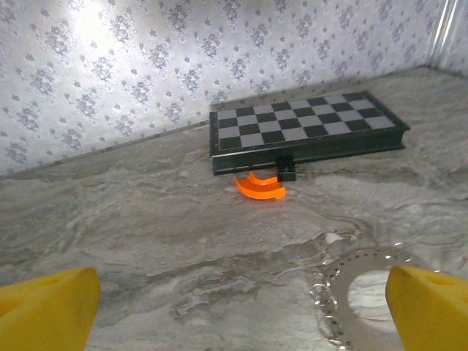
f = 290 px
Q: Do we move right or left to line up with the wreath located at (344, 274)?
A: That's right.
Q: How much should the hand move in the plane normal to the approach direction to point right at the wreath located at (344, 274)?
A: The gripper should go 12.4 centimetres right and 18.2 centimetres down.
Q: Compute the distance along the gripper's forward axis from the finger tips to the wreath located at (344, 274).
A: Approx. 19.0 centimetres.
